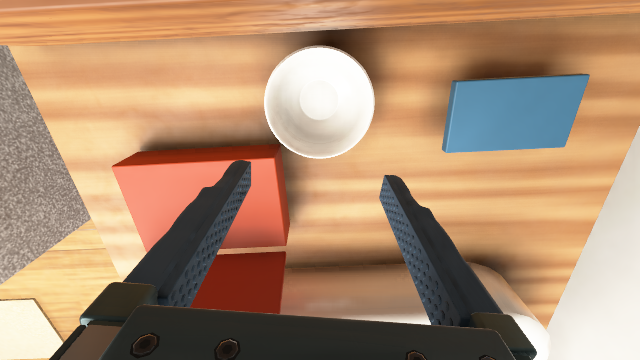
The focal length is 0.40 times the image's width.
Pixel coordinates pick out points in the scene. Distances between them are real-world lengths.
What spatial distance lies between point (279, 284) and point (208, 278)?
0.083 metres

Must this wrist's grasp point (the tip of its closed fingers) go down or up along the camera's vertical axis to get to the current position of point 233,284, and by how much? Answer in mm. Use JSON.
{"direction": "down", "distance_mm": 116}

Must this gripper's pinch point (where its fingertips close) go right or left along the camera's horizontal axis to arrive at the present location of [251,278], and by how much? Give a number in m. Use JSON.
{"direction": "left", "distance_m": 0.075}

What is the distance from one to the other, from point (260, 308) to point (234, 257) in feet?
0.260

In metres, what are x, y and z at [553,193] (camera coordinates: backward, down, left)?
(-0.368, 0.018, -0.319)

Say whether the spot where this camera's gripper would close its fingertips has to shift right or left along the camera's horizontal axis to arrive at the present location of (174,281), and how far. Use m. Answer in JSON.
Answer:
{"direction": "left", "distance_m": 0.040}

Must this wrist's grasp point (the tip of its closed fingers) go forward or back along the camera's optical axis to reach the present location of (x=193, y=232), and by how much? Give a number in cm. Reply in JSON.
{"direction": "back", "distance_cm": 7.2}

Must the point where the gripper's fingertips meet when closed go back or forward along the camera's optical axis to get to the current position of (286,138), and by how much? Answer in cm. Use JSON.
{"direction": "forward", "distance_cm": 12.2}

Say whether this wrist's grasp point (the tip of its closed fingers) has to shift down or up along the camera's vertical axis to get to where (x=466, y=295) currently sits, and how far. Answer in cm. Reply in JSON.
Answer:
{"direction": "down", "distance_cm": 3.5}

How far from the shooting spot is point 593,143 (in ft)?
1.110

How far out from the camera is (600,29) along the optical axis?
11.22 inches

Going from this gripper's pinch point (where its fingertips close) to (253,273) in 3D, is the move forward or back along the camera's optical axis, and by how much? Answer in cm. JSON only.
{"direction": "forward", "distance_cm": 14.1}

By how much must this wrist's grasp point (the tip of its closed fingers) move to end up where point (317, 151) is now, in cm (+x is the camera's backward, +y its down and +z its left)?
(-12.9, -3.1, 0.1)

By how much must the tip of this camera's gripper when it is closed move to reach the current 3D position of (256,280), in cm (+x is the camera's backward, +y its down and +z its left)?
(-13.4, 11.2, 6.9)

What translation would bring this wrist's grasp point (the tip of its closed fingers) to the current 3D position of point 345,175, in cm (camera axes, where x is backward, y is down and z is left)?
(-18.7, -0.6, -3.5)

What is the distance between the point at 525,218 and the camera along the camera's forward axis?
1.264 ft

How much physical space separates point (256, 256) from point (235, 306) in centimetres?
6.4

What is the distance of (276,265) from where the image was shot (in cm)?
31.7

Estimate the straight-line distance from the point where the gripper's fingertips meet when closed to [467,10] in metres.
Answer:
0.156

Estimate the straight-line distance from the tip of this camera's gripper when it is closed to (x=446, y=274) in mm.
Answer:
94
